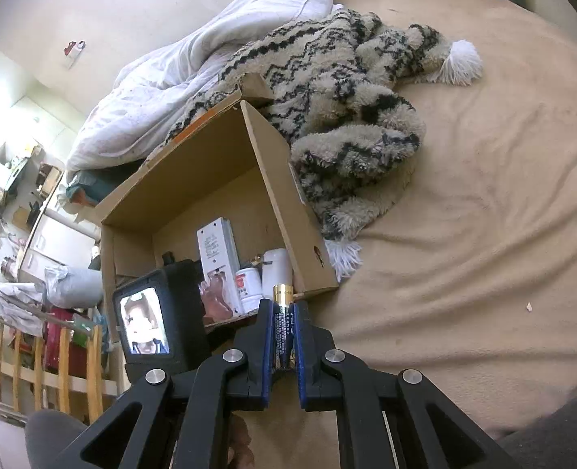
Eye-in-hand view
1. Find the depth of point (353, 114).
0.24 m
2. Quick sanity check: point (236, 305) more than 0.4 m out from the camera? (Y/N)
N
3. How far into the scene is point (115, 388), counting from the camera?
1.07 m
4. Estimate how far from the lens point (185, 337) is.
0.12 m
5. Distance from camera: which is greater, point (309, 181) or point (298, 432)?
point (309, 181)
6. What distance is point (150, 185) from the camera at?
0.28 m
7. Estimate, in the real 3D scene, the distance from point (185, 337) to point (236, 305).
0.14 m
